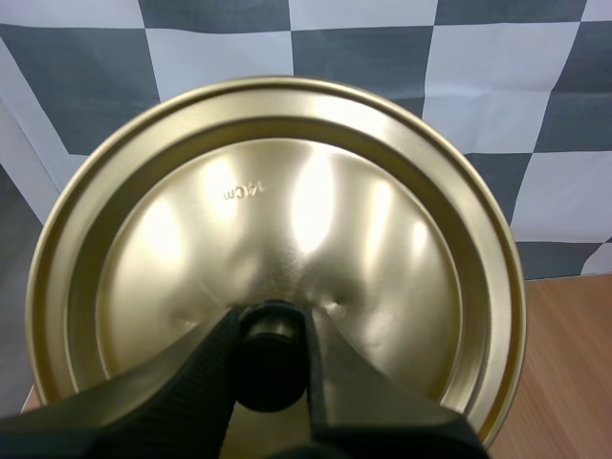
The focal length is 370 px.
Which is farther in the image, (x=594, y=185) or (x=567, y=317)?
(x=567, y=317)

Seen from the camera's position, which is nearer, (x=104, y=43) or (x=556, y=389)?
(x=104, y=43)

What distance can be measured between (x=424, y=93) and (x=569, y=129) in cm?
20.3

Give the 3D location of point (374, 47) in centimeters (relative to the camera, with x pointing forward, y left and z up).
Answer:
(41.1, -6.8, 20.1)

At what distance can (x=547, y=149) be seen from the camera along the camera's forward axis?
19.42 inches

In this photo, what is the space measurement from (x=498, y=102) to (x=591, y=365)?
0.382 meters

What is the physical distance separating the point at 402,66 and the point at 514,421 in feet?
1.494

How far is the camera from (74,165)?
1.579 ft

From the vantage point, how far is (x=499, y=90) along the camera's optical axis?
0.447 metres

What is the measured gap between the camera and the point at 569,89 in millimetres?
444

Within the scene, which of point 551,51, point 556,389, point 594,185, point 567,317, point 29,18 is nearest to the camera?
point 29,18

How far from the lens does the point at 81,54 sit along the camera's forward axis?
387mm

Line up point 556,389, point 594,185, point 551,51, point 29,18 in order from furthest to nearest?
point 594,185 → point 556,389 → point 551,51 → point 29,18

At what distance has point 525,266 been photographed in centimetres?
62.3

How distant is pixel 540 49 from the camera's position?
0.416 m

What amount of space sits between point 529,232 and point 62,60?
2.166ft

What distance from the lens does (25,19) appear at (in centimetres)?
36.4

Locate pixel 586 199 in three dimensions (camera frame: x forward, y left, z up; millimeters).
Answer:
(538, -400, 43)

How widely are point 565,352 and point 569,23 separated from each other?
0.426 m

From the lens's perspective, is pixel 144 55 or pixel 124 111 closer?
pixel 144 55

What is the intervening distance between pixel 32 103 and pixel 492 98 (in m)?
0.543

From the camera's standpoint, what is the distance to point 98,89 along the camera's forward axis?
413 millimetres

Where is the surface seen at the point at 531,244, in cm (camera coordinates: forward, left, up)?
(59.5, -35.2, -2.5)
